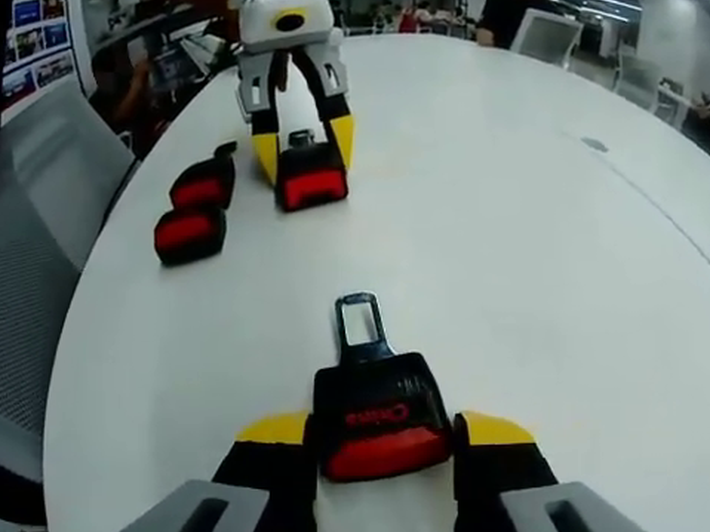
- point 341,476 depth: 9.6 centimetres
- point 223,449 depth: 12.1 centimetres
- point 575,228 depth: 20.7 centimetres
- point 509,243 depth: 20.0 centimetres
